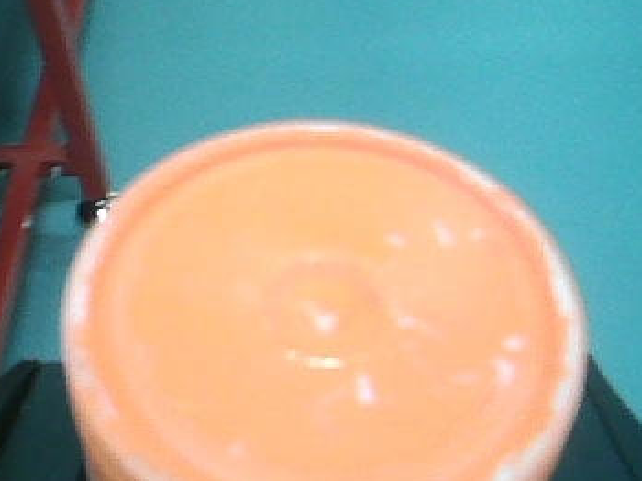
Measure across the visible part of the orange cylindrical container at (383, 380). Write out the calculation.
Actual span: about 5.0 cm
Edges: (66, 380), (584, 380)
Apparent span = 584 - 66 = 518 px
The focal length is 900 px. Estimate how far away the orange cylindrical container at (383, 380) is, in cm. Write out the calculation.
Depth = focal length * actual span / apparent span = 900 * 5.0 / 518 = 8.7 cm
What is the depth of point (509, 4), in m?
1.947
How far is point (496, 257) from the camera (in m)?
0.099
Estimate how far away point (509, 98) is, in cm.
173.7
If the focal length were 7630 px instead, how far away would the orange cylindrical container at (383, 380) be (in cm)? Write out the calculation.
Depth = focal length * actual span / apparent span = 7630 * 5.0 / 518 = 73.6 cm
